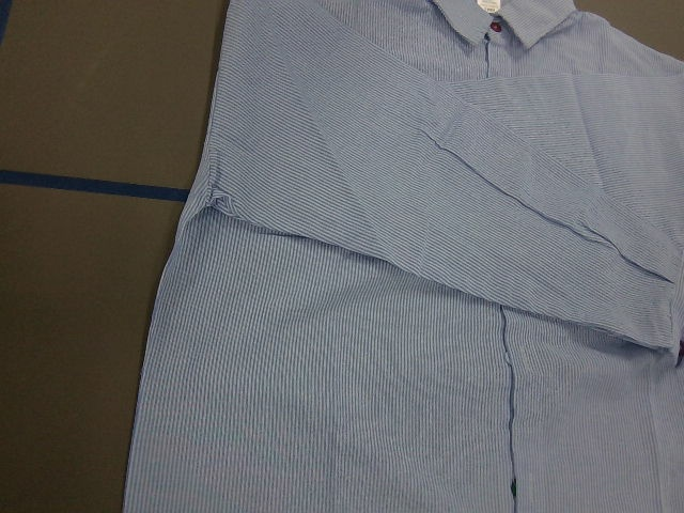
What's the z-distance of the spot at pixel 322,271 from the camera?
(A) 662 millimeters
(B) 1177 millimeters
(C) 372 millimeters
C
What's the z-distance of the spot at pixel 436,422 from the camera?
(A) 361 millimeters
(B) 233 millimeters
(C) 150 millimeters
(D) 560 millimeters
A
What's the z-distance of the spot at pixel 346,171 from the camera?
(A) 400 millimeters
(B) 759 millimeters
A
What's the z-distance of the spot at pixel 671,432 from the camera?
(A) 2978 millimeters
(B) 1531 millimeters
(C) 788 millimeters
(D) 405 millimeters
D
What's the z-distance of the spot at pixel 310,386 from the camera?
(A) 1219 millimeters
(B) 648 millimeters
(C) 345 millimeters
C
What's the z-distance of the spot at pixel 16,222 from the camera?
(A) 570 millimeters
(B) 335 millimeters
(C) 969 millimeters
B
